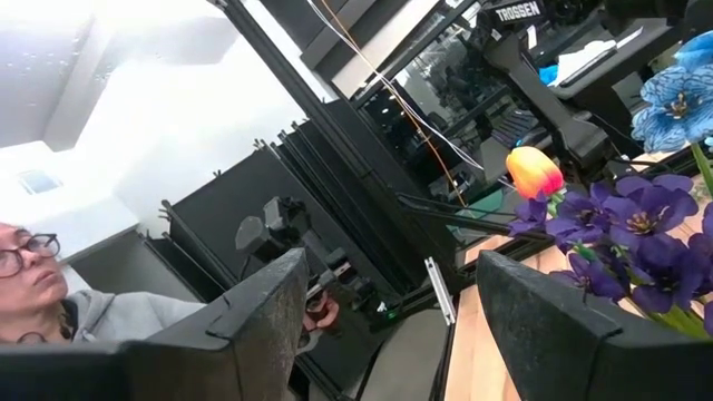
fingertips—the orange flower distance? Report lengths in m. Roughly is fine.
0.19 m

